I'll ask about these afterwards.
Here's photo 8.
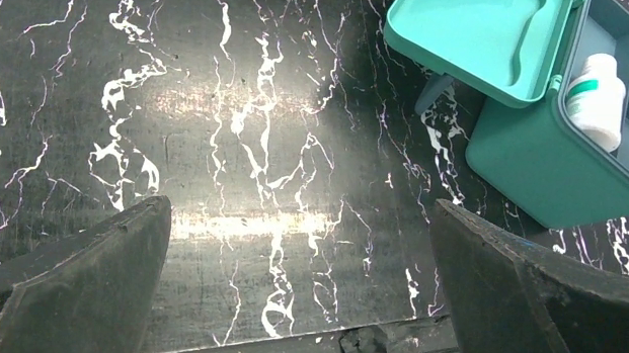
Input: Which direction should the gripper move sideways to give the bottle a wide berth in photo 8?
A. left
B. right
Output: A.
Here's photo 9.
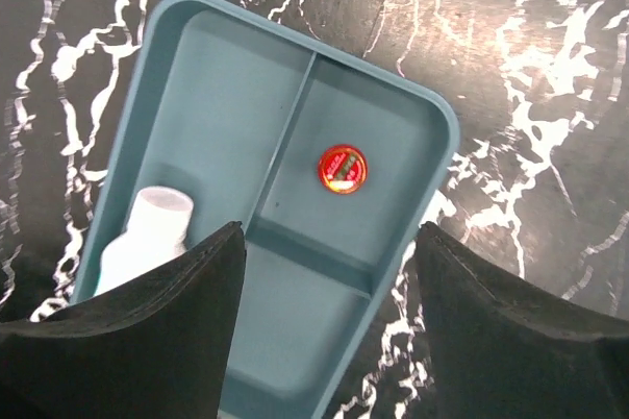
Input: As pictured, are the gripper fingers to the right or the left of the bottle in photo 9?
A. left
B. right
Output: B.
